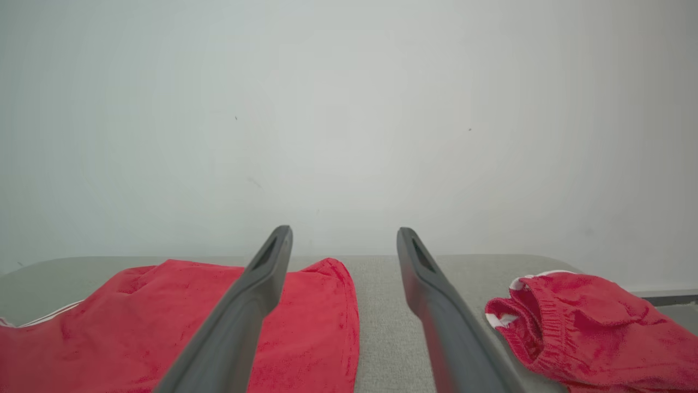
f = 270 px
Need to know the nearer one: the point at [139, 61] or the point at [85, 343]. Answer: The point at [85, 343].
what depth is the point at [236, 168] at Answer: 0.708 m.
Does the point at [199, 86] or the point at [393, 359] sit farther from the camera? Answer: The point at [199, 86].
